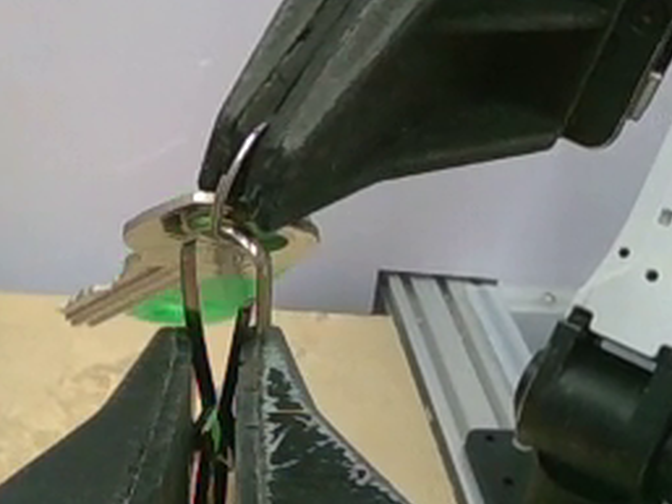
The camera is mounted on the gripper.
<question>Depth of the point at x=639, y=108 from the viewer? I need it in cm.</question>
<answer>Close to 19.1 cm.</answer>
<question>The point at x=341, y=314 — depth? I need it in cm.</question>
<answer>I'd say 78.9 cm.</answer>
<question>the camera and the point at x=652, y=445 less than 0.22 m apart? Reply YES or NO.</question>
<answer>NO</answer>
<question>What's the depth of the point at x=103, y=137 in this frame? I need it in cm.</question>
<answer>The point at x=103, y=137 sits about 73.9 cm away.</answer>
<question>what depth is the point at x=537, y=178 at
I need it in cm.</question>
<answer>The camera is 81.9 cm from the point at x=537, y=178.</answer>
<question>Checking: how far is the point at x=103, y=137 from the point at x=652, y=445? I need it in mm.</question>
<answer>Just about 439 mm.</answer>
